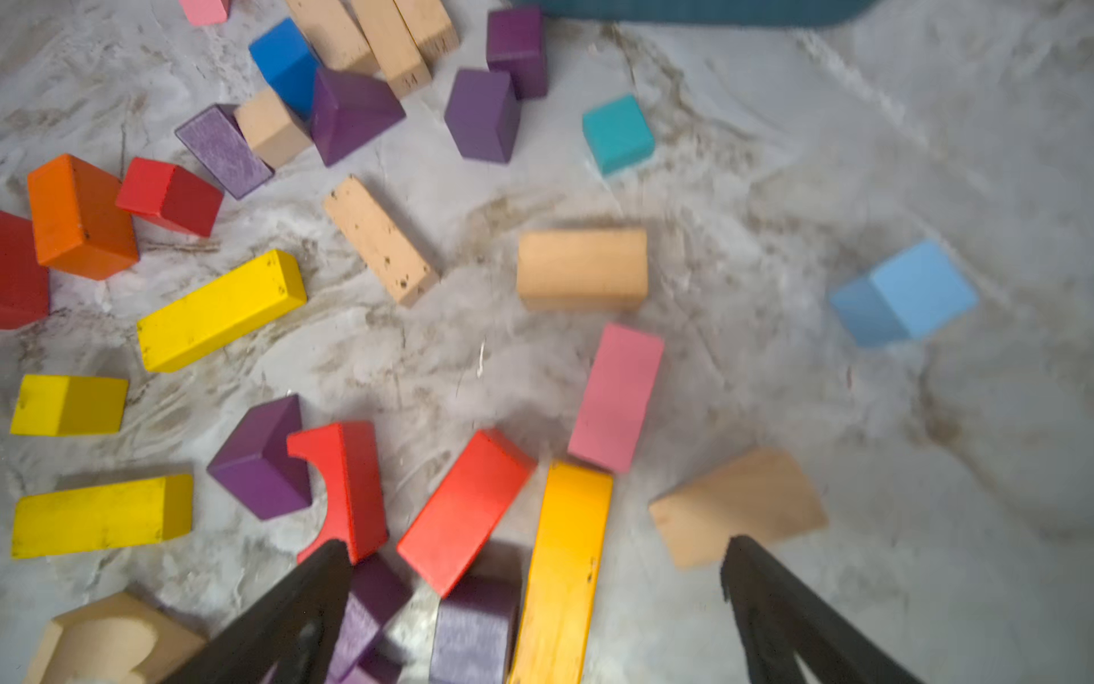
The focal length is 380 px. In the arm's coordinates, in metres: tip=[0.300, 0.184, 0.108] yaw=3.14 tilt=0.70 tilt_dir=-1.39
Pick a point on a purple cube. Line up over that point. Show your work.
Purple cube: at (484, 108)
Spot straight below the gripper: (567, 502)
Offset right in the picture ≈ -0.039 m
Offset up in the picture ≈ 0.178 m
Picture right, in the arm's axes = (cos(yaw), sin(yaw)) = (cos(3.14), sin(3.14)) = (-1.000, 0.002)
Picture up, in the arm's axes = (-sin(yaw), cos(yaw)) = (-0.002, -1.000)
Move = offset right × picture right + offset up × picture up = -0.039 × (-1.000, 0.002) + 0.178 × (-0.002, -1.000) = (0.039, -0.178) m
New position = tip + move = (0.300, 0.184) + (0.039, -0.178) = (0.339, 0.006) m
Distance to move = √(0.039² + (-0.178)²) = 0.182 m
Lined up already (within 0.02 m)? 0.182 ≥ 0.02, so no
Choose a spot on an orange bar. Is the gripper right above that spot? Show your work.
Orange bar: at (85, 240)
Spot straight below the gripper: (567, 502)
Offset right in the picture ≈ -0.267 m
Offset up in the picture ≈ 0.125 m
Picture right, in the arm's axes = (cos(yaw), sin(yaw)) = (cos(3.14), sin(3.14)) = (-1.000, 0.002)
Picture up, in the arm's axes = (-sin(yaw), cos(yaw)) = (-0.002, -1.000)
Move = offset right × picture right + offset up × picture up = -0.267 × (-1.000, 0.002) + 0.125 × (-0.002, -1.000) = (0.267, -0.126) m
New position = tip + move = (0.300, 0.184) + (0.267, -0.126) = (0.567, 0.058) m
Distance to move = √(0.267² + (-0.126)²) = 0.295 m
Lined up (within 0.02 m)? 0.295 ≥ 0.02, so no
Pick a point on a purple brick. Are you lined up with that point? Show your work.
Purple brick: at (252, 466)
Spot straight below the gripper: (567, 502)
Offset right in the picture ≈ -0.146 m
Offset up in the picture ≈ 0.013 m
Picture right, in the arm's axes = (cos(yaw), sin(yaw)) = (cos(3.14), sin(3.14)) = (-1.000, 0.002)
Picture up, in the arm's axes = (-sin(yaw), cos(yaw)) = (-0.002, -1.000)
Move = offset right × picture right + offset up × picture up = -0.146 × (-1.000, 0.002) + 0.013 × (-0.002, -1.000) = (0.146, -0.013) m
New position = tip + move = (0.300, 0.184) + (0.146, -0.013) = (0.446, 0.171) m
Distance to move = √(0.146² + (-0.013)²) = 0.147 m
Lined up (within 0.02 m)? 0.147 ≥ 0.02, so no
